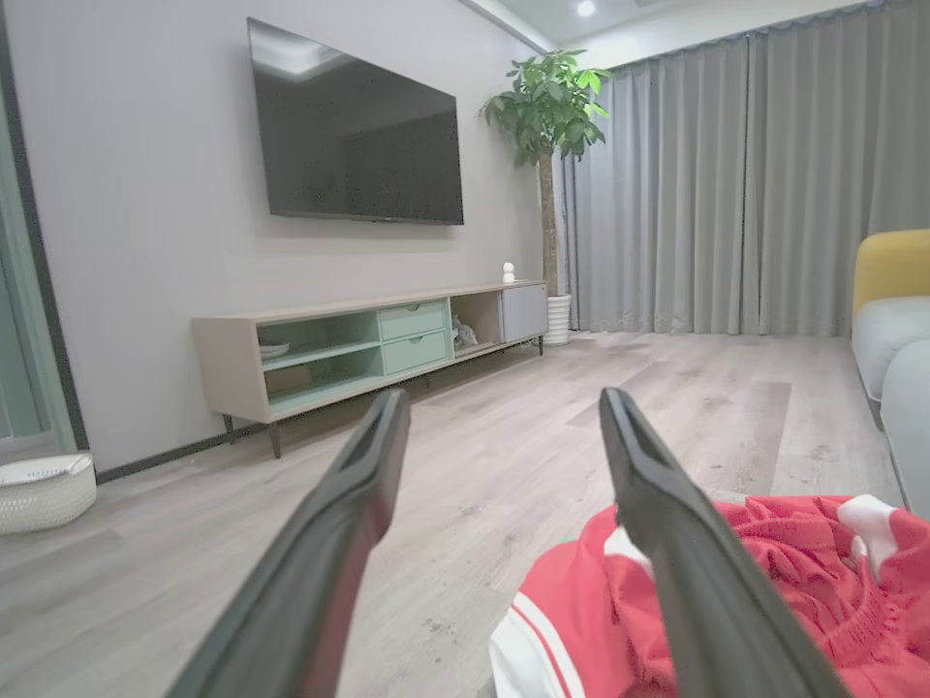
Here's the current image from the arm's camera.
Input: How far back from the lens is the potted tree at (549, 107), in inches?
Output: 120.7 in
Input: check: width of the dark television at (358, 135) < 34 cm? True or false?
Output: false
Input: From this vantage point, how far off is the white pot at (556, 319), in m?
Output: 3.492 m
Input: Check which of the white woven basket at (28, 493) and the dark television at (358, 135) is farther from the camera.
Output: the dark television
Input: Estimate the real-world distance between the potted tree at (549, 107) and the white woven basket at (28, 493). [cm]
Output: 318.7 cm
